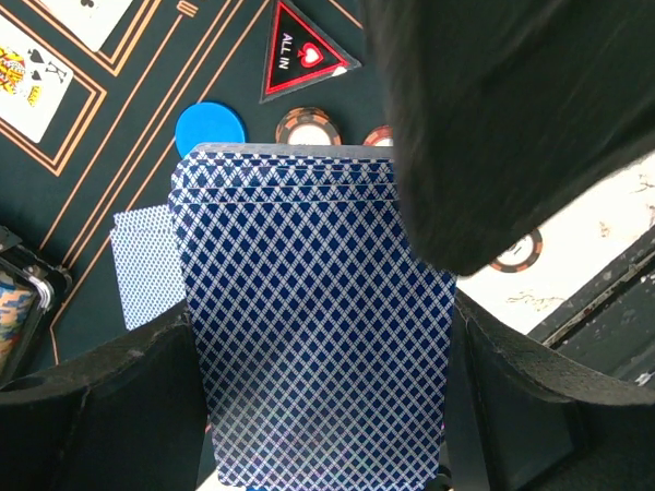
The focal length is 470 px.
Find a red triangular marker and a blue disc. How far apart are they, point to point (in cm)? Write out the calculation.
Red triangular marker: pixel (306, 59), depth ≈ 29.8 cm
Blue disc: pixel (209, 124), depth ≈ 31.9 cm
Gap across the image ≈ 7.7 cm
Depth gap = 31.9 − 29.8 = 2.1 cm
Distance = √(gap across the image² + depth gap²) = √(7.7² + 2.1²) = 8.0 cm
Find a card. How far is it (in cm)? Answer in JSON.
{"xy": [7, 71], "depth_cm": 32.9}
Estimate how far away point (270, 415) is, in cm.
12.4
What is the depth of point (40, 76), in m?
0.33
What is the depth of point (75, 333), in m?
0.40
